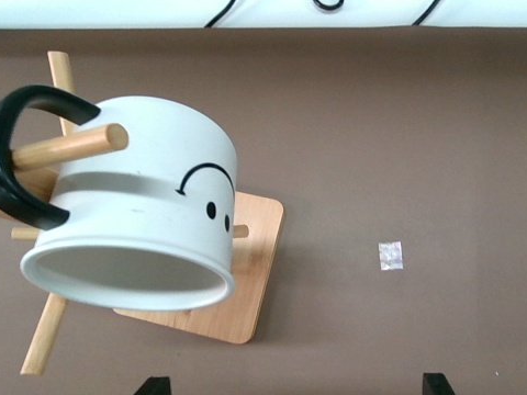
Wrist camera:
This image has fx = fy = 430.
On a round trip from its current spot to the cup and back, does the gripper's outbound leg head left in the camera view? yes
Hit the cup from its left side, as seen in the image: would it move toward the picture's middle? yes
